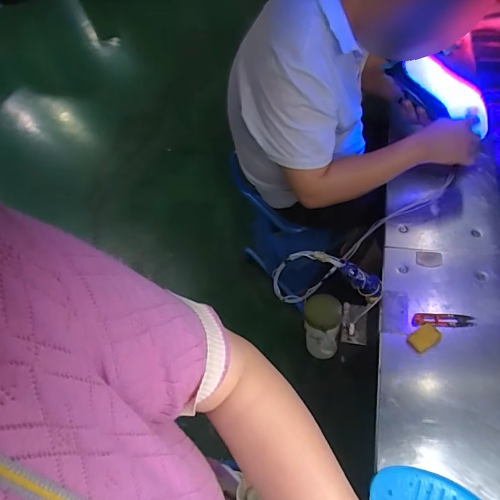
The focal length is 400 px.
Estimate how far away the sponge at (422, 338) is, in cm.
66.9
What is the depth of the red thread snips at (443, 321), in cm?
68.5
